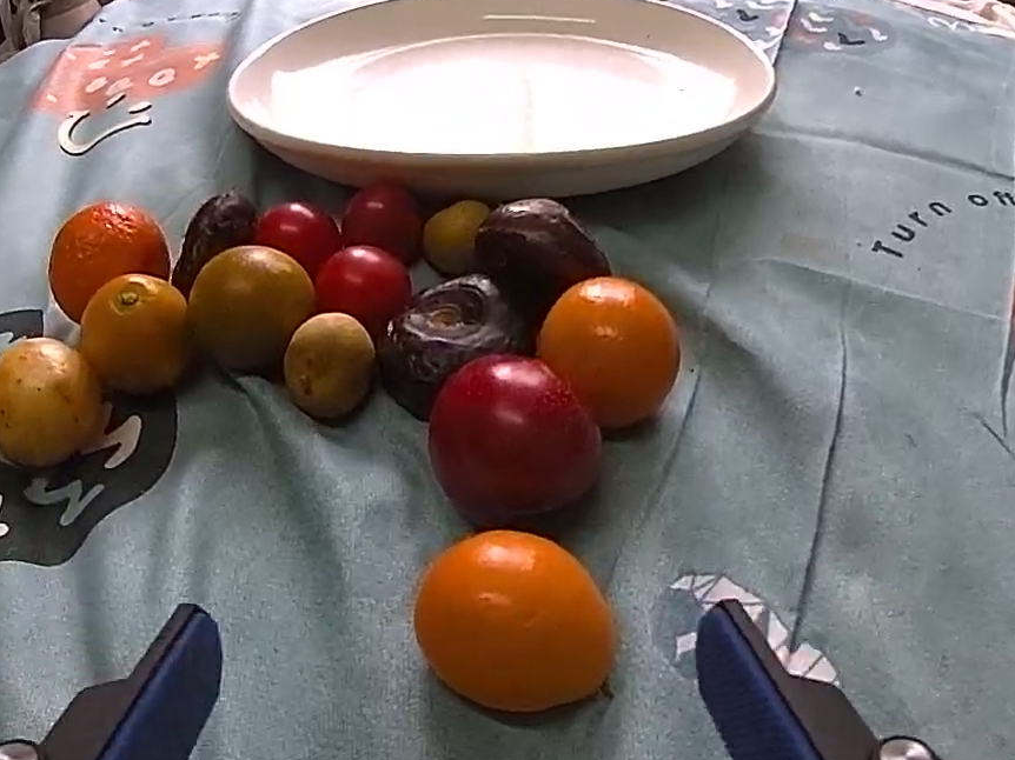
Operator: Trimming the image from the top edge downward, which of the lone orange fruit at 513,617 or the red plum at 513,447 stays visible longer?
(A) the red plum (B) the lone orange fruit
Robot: (B) the lone orange fruit
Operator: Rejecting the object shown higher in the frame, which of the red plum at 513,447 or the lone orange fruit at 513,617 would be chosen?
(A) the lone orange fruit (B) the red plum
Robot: (A) the lone orange fruit
